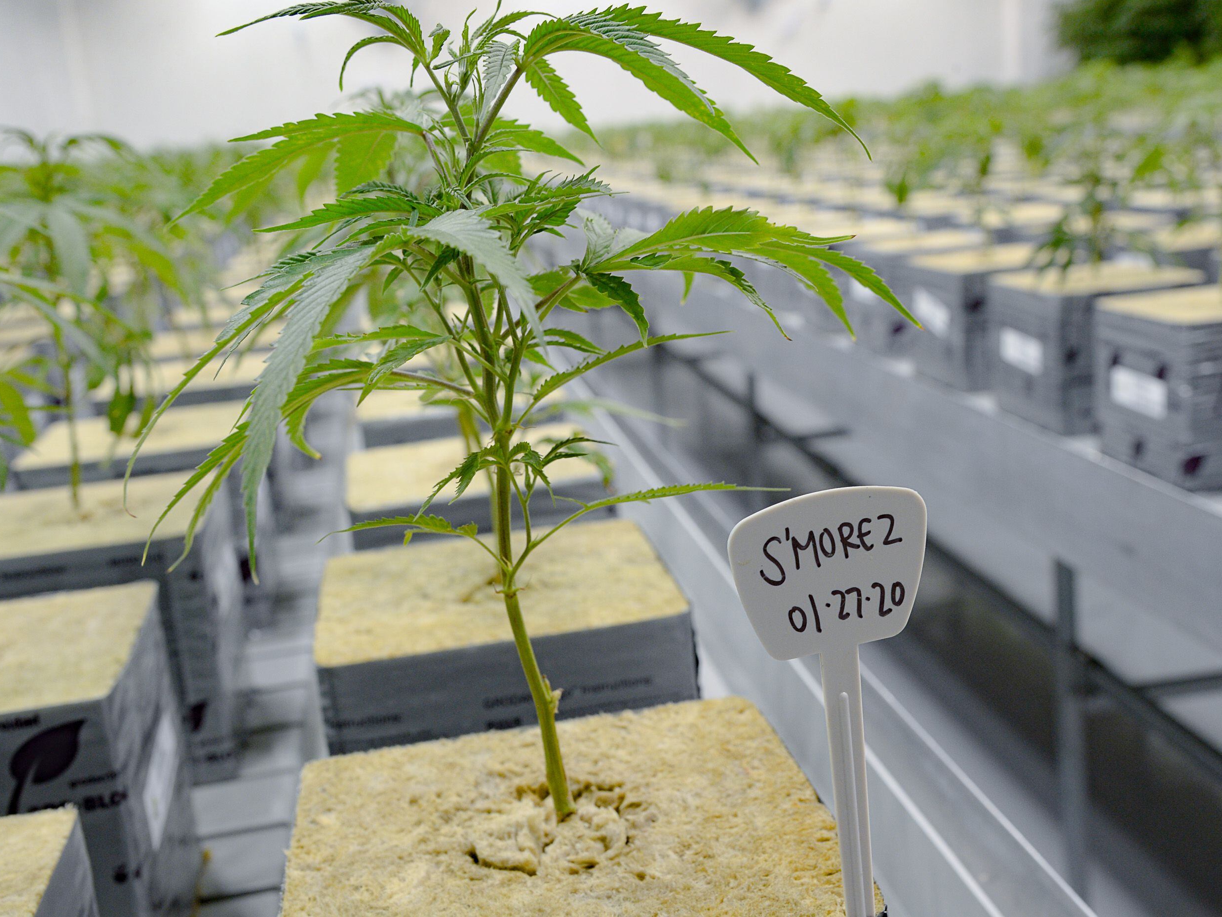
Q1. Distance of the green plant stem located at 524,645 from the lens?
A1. 51.3 cm

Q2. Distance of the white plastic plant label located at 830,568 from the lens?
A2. 43.8 cm

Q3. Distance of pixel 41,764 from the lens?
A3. 62.1 cm

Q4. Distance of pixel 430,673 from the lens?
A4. 64.5 cm

